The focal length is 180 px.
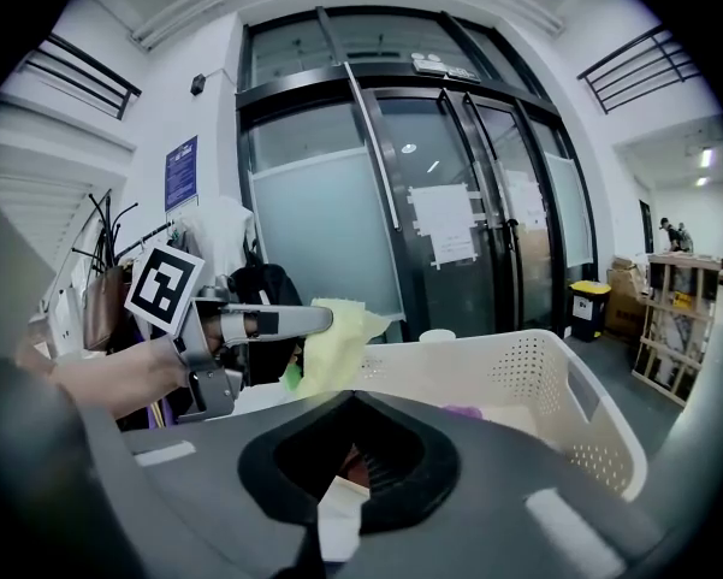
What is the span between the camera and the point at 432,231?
3.947 feet

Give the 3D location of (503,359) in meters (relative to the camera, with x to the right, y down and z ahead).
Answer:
(0.226, 0.107, 0.237)

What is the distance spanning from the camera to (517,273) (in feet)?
4.035

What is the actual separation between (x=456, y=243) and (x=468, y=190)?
43.8 centimetres

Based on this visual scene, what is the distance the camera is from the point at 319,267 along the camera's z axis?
1.231 metres

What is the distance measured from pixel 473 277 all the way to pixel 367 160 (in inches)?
45.44

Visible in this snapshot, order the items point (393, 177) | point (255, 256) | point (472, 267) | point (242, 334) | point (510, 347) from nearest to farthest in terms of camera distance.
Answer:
point (242, 334) → point (510, 347) → point (255, 256) → point (393, 177) → point (472, 267)

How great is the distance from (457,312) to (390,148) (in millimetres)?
1272

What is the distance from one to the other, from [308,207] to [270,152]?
0.608 metres

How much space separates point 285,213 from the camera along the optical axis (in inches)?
46.13

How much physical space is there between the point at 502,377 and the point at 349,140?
1605 mm

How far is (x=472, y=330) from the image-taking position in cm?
133.4

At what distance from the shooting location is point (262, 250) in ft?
3.815

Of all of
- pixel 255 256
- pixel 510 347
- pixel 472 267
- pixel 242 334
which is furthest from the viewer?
pixel 472 267

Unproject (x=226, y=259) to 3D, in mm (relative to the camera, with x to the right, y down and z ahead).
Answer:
(-568, -134, 661)

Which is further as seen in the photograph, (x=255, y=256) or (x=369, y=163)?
(x=369, y=163)

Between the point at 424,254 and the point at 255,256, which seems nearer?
the point at 255,256

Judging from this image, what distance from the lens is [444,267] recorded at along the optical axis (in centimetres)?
124.0

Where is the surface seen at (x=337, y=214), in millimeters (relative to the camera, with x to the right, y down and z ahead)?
(-162, -513, 1198)

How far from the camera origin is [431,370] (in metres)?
0.296

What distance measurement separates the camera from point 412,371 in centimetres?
31.2

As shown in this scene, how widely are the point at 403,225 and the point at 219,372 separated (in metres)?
1.229

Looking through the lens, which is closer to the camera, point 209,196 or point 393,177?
point 209,196
